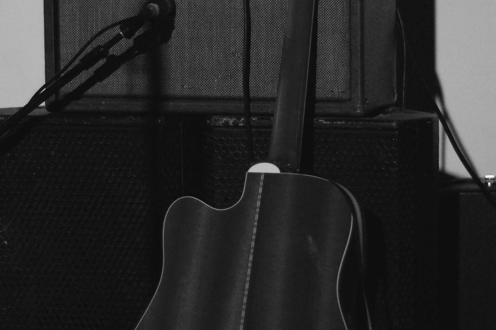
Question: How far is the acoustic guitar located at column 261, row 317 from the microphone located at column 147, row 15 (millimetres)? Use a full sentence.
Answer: As the crow flies, the acoustic guitar located at column 261, row 317 to the microphone located at column 147, row 15 is 576 mm.

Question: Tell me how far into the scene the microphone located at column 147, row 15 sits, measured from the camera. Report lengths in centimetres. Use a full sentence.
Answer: Seen from the camera, the microphone located at column 147, row 15 lies at a depth of 247 cm.

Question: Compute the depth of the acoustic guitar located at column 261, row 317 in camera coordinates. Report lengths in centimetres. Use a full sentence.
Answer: From the viewpoint of this photo, the acoustic guitar located at column 261, row 317 is 222 cm away.

